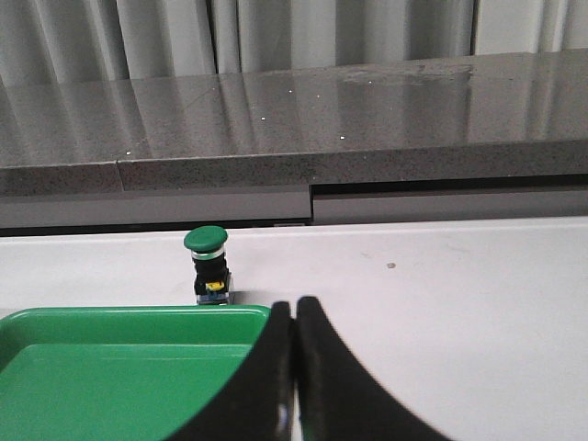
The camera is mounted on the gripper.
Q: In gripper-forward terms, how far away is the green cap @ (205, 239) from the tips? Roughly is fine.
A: The green cap @ (205, 239) lies ahead of the gripper tips, along the gripper axis, by 26 cm.
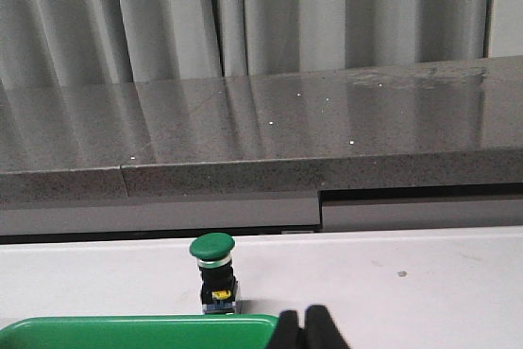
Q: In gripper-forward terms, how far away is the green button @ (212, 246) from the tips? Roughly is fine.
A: The green button @ (212, 246) lies ahead of the gripper tips, along the gripper axis, by 26 cm.
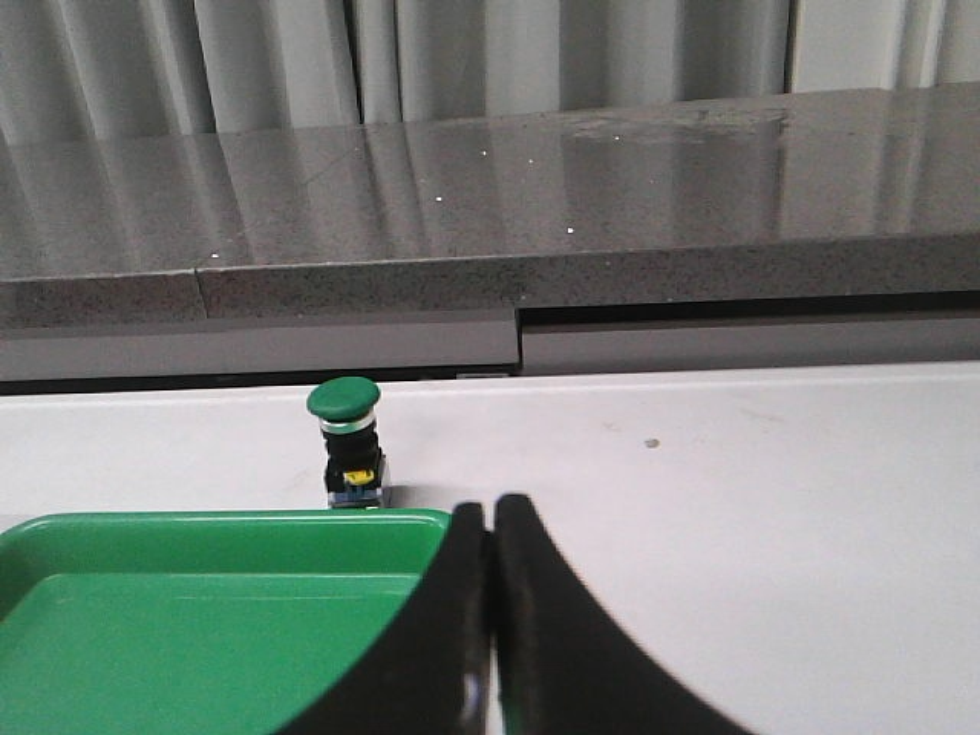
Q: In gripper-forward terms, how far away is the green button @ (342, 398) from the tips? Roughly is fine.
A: The green button @ (342, 398) lies ahead of the gripper tips, along the gripper axis, by 26 cm.
